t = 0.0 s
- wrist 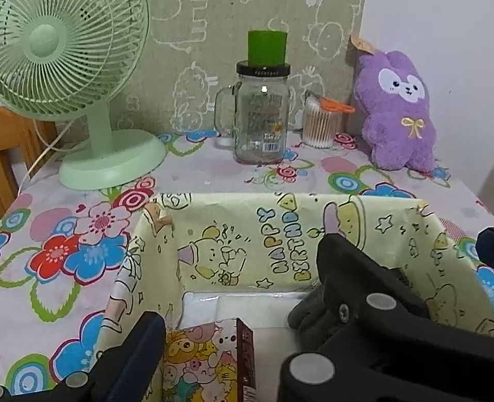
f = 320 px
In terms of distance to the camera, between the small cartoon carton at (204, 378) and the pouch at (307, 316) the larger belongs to the pouch.
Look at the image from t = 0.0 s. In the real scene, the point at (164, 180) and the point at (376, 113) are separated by 333 millimeters, point to point.
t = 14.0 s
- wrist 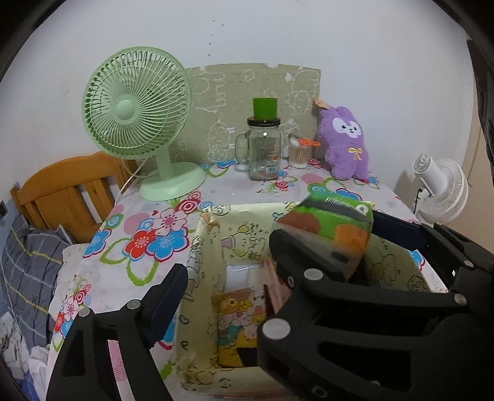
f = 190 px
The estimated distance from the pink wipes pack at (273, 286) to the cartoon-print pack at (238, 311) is 38 millimeters.
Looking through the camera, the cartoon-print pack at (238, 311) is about 150 millimeters away.
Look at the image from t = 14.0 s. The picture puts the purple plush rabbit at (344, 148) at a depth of 409 millimeters.
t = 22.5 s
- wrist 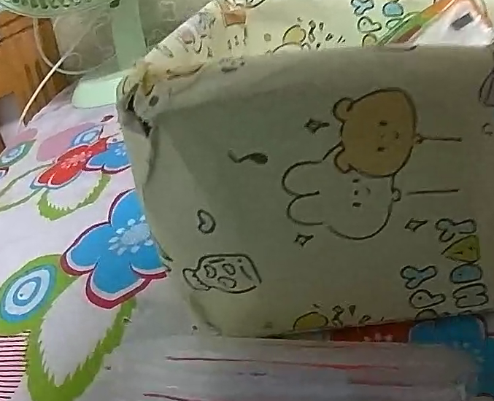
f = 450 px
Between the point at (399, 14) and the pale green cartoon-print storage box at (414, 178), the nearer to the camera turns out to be the pale green cartoon-print storage box at (414, 178).
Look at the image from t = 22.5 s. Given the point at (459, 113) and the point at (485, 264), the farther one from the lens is the point at (485, 264).
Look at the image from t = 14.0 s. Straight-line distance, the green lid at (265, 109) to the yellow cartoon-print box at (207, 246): 312 millimeters.
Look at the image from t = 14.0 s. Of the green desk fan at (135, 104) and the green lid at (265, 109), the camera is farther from the green lid.
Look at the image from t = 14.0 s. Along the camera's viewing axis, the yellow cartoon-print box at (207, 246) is 165 millimeters out.
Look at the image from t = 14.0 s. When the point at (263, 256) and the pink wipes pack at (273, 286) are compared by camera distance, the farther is the point at (263, 256).
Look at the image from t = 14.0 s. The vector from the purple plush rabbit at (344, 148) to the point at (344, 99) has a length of 191 millimeters.
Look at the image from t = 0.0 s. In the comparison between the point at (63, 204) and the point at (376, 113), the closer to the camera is the point at (63, 204).
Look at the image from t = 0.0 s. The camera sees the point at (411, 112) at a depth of 435 millimeters.
